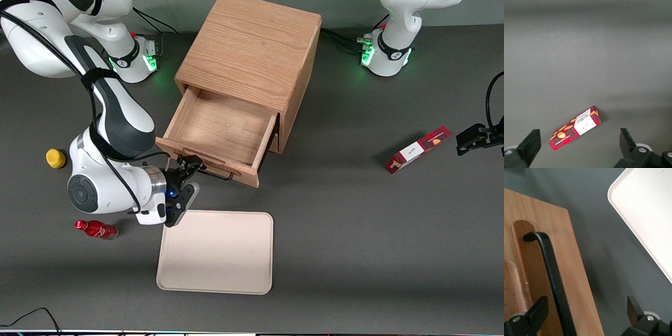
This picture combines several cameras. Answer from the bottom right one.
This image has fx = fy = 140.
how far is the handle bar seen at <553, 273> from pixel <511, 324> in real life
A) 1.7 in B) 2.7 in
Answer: B
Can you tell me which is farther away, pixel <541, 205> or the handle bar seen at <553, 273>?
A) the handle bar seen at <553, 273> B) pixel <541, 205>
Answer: B
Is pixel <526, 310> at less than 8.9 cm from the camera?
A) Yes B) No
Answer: B
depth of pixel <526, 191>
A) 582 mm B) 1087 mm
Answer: A
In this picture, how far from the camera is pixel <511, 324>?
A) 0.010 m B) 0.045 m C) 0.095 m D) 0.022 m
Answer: C
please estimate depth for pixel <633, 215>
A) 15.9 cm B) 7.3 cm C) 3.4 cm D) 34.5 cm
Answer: D
